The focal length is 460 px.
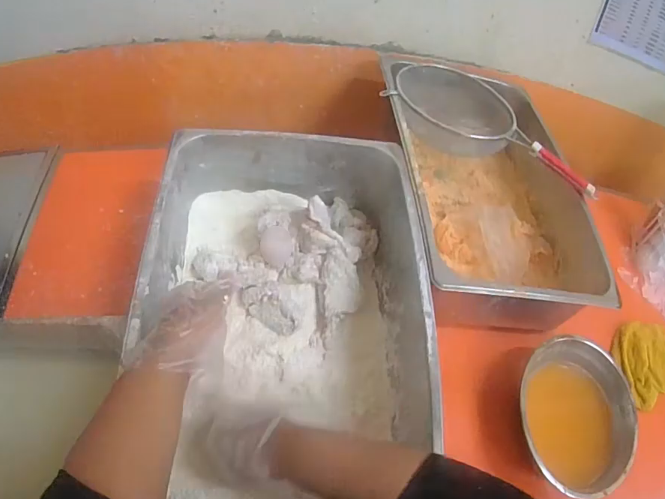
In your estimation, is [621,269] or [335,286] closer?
[335,286]

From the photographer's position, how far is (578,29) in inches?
32.39

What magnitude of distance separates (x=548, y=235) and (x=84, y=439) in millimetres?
782

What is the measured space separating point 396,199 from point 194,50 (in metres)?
0.518

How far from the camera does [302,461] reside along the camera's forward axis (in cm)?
36.2

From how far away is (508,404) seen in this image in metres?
0.610

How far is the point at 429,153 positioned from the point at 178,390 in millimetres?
670

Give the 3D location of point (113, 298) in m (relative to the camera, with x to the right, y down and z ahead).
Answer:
(-0.312, 0.067, 0.607)

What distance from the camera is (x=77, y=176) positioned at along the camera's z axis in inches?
28.69

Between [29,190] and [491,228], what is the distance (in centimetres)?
78.0

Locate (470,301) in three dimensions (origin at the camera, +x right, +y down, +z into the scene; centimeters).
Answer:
(19.6, 6.7, 62.8)

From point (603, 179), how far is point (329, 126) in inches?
26.88

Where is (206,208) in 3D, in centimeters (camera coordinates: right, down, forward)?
(-19.0, -6.5, 68.6)

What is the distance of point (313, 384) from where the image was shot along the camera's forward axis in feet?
1.876

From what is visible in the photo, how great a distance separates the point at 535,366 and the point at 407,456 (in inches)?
12.27

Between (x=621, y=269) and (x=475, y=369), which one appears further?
(x=621, y=269)

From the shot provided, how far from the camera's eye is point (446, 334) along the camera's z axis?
0.726 meters

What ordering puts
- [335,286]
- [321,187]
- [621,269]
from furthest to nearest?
[621,269] > [321,187] > [335,286]

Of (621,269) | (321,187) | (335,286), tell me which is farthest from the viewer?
(621,269)

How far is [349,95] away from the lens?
0.958m

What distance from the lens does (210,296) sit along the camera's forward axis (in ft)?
1.414

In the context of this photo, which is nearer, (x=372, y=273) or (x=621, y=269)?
(x=372, y=273)

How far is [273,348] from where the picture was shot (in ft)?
1.914
